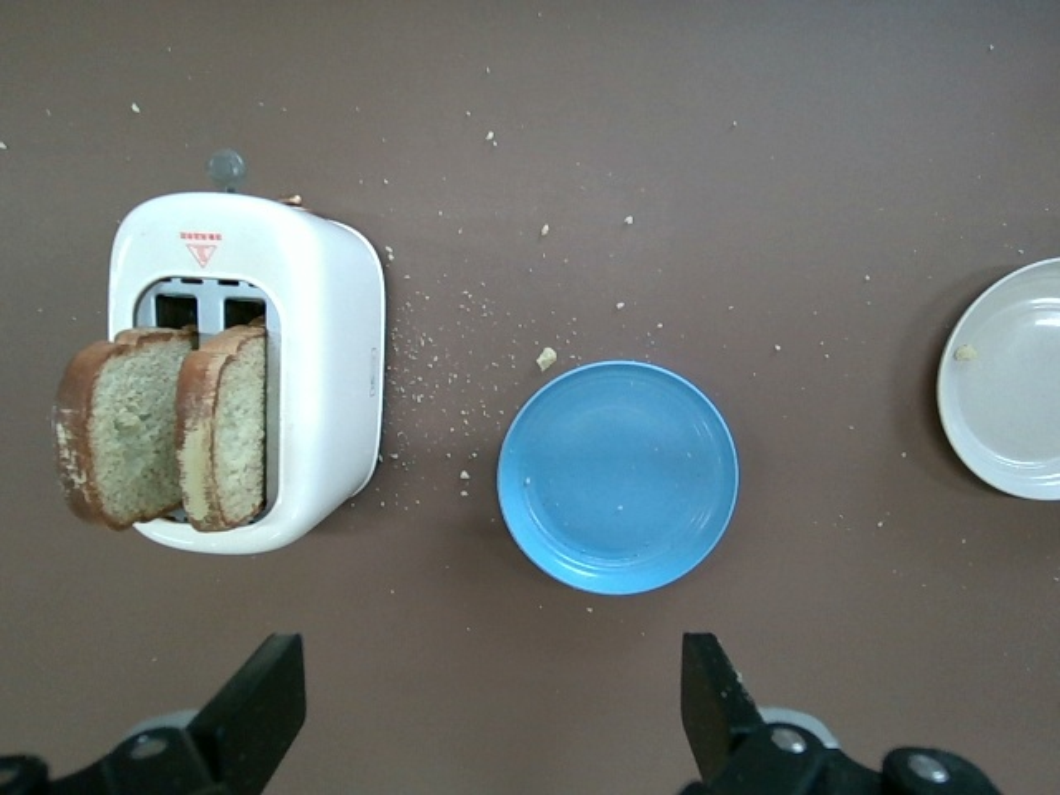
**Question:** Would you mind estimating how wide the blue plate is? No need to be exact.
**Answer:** Approximately 20 centimetres.

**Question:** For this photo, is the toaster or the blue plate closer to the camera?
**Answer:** Going with the toaster.

